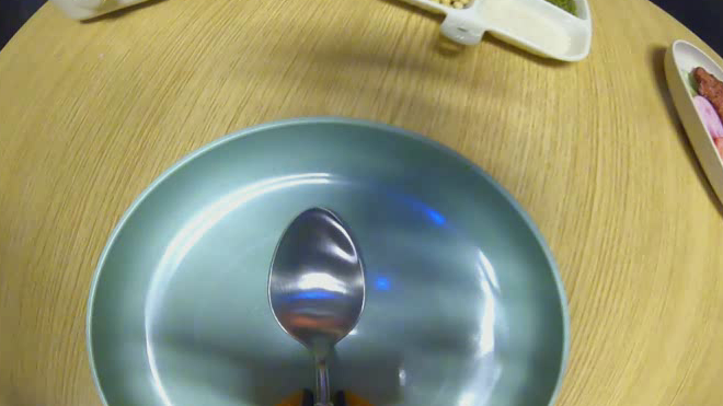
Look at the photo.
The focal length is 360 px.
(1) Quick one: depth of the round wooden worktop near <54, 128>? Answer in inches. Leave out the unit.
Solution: 6.9
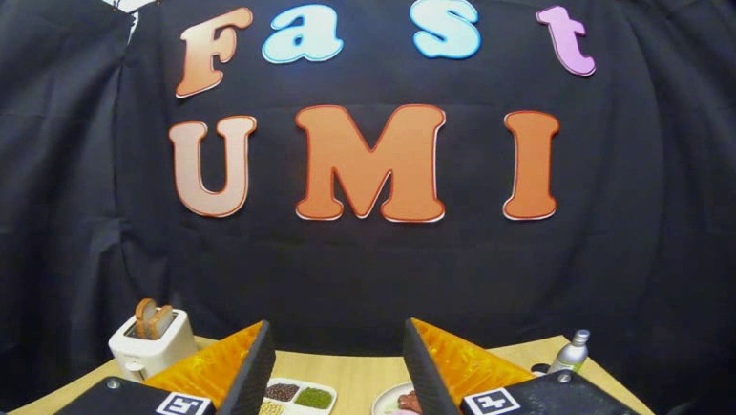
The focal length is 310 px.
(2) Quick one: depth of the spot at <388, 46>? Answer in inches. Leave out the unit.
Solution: 25.4
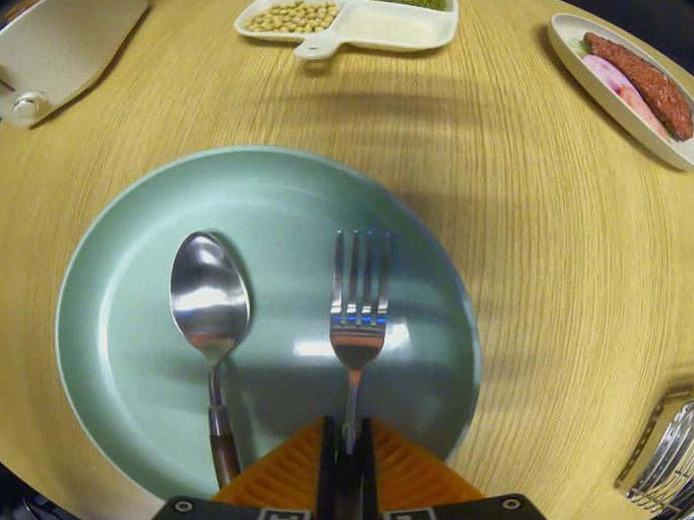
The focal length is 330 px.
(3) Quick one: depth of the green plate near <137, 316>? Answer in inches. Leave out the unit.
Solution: 6.0
